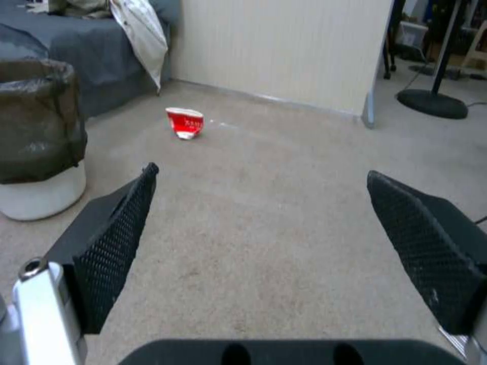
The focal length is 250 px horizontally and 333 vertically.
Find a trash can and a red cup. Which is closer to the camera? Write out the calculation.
Trash can: pixel (38, 137), depth: about 54.8 cm
Red cup: pixel (185, 121), depth: about 100.0 cm
Depths: 54.8 < 100.0
Answer: trash can
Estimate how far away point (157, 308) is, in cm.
45.7
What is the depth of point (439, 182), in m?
0.904
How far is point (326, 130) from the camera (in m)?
1.185
